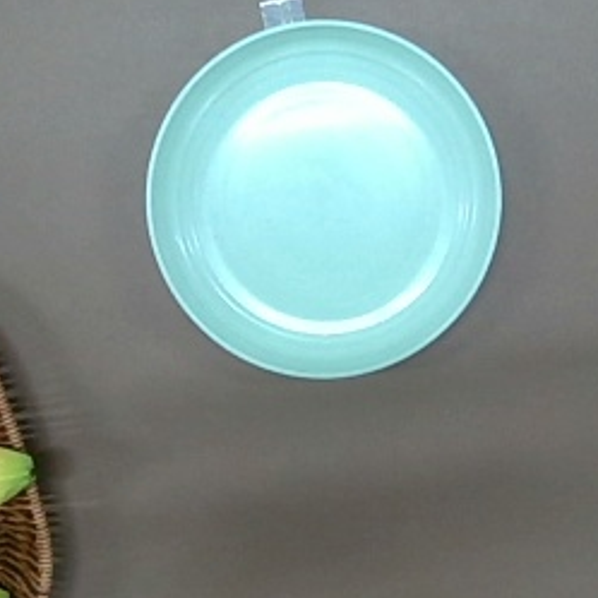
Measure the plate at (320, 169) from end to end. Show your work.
Physical size ≈ 19.9 cm
Edge pixels: (324, 20), (324, 378)
Size in the image = 378 - 20 = 358 px
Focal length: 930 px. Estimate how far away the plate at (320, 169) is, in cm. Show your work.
Distance = focal length × physical size / size in the image = 930 × 19.9 / 358 = 51.7 cm
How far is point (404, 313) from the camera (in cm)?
53.9
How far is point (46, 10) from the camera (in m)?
0.53
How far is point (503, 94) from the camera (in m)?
0.53
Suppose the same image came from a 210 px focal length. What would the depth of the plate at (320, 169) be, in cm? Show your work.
Distance = focal length × physical size / size in the image = 210 × 19.9 / 358 = 11.7 cm
